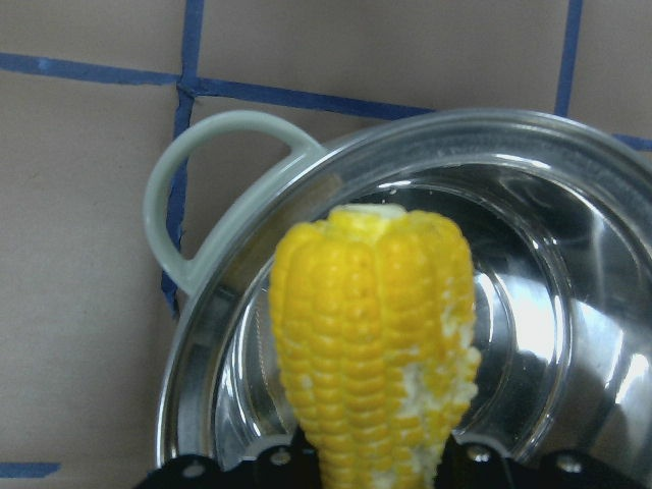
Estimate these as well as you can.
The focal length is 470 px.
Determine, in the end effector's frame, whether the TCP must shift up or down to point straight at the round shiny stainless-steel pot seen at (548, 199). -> In the end effector's frame, pointing straight at the round shiny stainless-steel pot seen at (548, 199) requires the gripper to move up.
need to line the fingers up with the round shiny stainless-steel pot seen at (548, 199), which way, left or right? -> Right for the round shiny stainless-steel pot seen at (548, 199).
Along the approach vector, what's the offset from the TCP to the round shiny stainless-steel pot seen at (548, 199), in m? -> 0.060m more.
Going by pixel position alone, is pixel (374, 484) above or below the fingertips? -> Pixel (374, 484) appears below the fingertips in the image.
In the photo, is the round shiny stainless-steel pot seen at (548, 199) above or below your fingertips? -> The round shiny stainless-steel pot seen at (548, 199) appears above the fingertips in the photo.
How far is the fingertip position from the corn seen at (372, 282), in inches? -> Distance is 2.5in.
